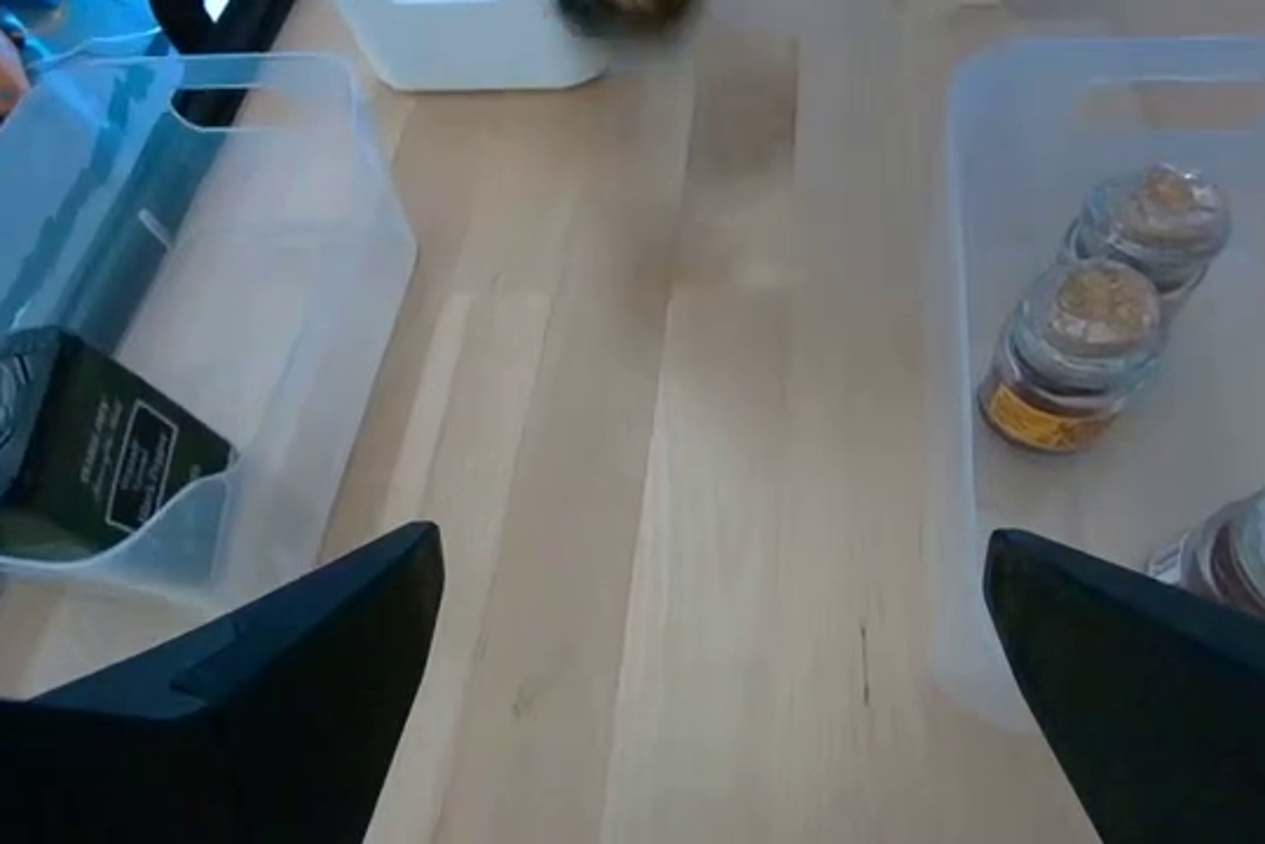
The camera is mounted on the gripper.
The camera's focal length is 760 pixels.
Along the camera's viewing axis, the yellow label at 1031,425 is 23.2 cm out.
From the image, the width of the round tan-topped spice jar at 1083,331 is estimated at 4.1 cm.
End to end, the round tan-topped spice jar at 1083,331 spans about 6.2 cm.
In this image, the depth of the dark boxy spice at 69,453 is roughly 21.4 cm.
